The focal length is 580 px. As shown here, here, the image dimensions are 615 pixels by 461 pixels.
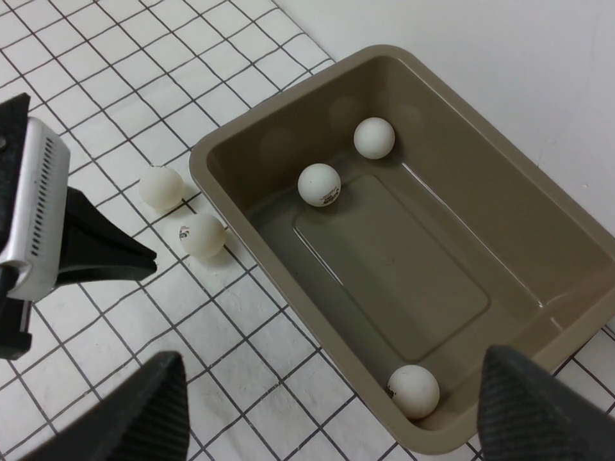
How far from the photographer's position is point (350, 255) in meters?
0.535

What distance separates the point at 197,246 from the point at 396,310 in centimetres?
18.6

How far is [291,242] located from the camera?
21.23 inches

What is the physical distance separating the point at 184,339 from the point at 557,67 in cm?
35.8

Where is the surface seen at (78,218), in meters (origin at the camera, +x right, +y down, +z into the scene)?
(-0.131, -0.007, 0.336)

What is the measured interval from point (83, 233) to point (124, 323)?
0.580 ft

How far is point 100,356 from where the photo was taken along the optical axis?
0.482 metres

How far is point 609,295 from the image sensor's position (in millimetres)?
423

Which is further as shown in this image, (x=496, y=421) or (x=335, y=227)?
(x=335, y=227)

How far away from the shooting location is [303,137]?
543mm

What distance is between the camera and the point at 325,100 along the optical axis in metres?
0.529

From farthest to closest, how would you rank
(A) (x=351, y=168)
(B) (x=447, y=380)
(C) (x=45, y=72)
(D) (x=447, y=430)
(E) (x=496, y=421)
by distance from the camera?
(C) (x=45, y=72) > (A) (x=351, y=168) > (B) (x=447, y=380) > (D) (x=447, y=430) > (E) (x=496, y=421)

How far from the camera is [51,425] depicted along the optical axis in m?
0.453

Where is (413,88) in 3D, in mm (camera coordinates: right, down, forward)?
(96, -130, 530)

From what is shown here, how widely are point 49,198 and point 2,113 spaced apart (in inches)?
1.90

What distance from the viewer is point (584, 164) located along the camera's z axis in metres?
0.442

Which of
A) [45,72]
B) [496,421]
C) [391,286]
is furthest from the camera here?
[45,72]

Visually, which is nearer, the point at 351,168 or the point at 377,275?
the point at 377,275

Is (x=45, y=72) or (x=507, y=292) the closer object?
(x=507, y=292)

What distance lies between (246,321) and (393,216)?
0.173 m

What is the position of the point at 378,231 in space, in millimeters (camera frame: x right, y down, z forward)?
(67, 1, 549)

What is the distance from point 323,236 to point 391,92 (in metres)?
0.152

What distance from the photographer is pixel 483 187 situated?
0.513 meters
